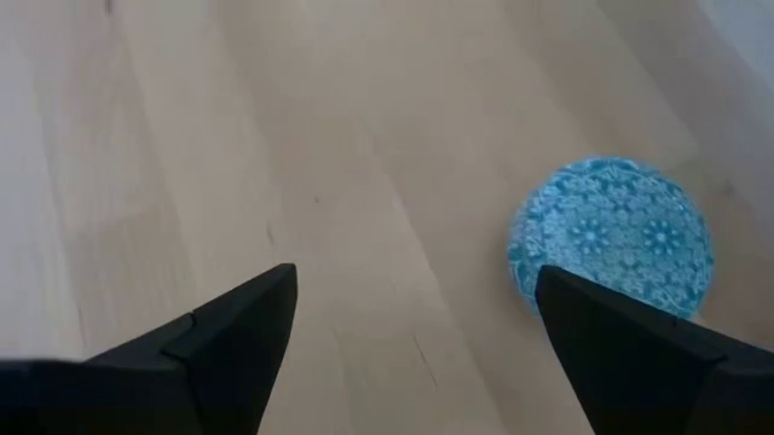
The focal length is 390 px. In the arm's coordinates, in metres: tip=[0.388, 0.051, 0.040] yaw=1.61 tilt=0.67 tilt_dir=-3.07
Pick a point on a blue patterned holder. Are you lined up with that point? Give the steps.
Blue patterned holder: pixel (608, 224)
Where the gripper would land, going straight down: (413, 301)
Gap right in the image ≈ 0.064 m
Gap up in the image ≈ 0.022 m
Image right, in the arm's axes = (cos(yaw), sin(yaw)) = (cos(1.61), sin(1.61)) = (-0.039, 0.999)
Image up, in the arm's axes = (-sin(yaw), cos(yaw)) = (-0.999, -0.039)
Move = gap right × image right + gap up × image up = 0.064 × (-0.039, 0.999) + 0.022 × (-0.999, -0.039) = (-0.024, 0.063) m
Goal = tip + move = (0.388, 0.051) + (-0.024, 0.063) = (0.364, 0.114) m
Length of the move = √((-0.024)² + 0.063²) = 0.067 m
Lined up (within 0.02 m)? 0.067 ≥ 0.02, so no
